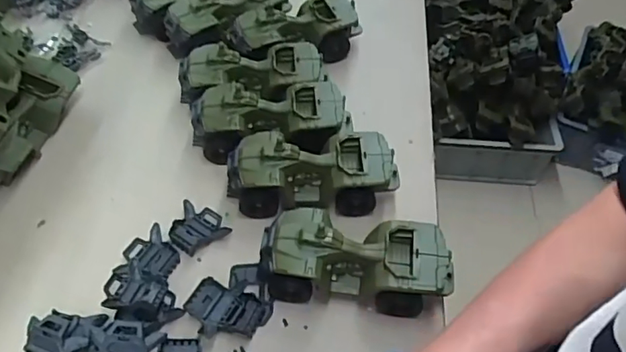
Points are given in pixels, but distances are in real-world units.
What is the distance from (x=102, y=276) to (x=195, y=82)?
25.7 centimetres

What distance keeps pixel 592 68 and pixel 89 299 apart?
4.502ft

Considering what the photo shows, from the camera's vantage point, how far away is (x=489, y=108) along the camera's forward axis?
138.4 cm

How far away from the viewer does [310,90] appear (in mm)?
664

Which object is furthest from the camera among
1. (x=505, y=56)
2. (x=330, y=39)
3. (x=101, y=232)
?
(x=505, y=56)

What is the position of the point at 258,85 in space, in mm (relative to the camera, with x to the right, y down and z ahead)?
(-72, -120, 701)

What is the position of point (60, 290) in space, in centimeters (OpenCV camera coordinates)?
(-26.8, 12.1, 56.1)

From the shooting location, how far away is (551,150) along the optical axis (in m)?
1.413

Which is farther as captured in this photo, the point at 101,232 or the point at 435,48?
the point at 435,48

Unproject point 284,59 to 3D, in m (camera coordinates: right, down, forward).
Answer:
(-0.038, -0.156, 0.707)

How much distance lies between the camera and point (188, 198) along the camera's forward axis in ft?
2.033

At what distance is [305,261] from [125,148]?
0.310m

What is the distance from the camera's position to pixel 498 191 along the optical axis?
1551 mm

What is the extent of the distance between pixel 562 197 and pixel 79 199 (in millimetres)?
1365

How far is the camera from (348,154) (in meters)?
0.620

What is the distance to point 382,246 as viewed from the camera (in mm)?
525

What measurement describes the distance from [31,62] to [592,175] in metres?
1.462

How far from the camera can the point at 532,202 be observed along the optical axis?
156.1 cm

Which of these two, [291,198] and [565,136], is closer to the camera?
[291,198]

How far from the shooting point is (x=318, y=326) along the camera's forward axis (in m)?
0.545

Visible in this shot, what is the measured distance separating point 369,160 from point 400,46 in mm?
492

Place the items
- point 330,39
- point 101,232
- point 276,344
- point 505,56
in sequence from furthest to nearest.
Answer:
point 505,56 → point 330,39 → point 101,232 → point 276,344
